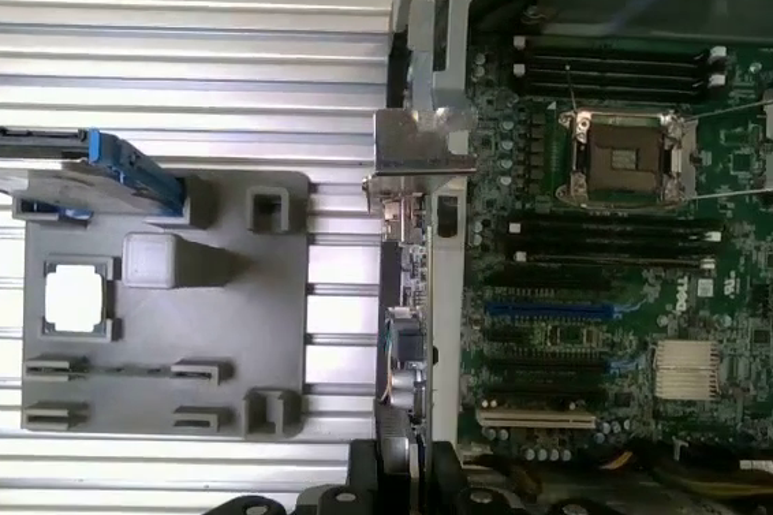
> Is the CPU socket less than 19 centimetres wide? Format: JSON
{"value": true}
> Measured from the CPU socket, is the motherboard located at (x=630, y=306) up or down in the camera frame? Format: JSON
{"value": "down"}
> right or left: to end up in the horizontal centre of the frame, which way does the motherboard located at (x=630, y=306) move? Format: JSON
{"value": "left"}
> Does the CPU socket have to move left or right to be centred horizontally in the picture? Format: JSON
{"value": "left"}
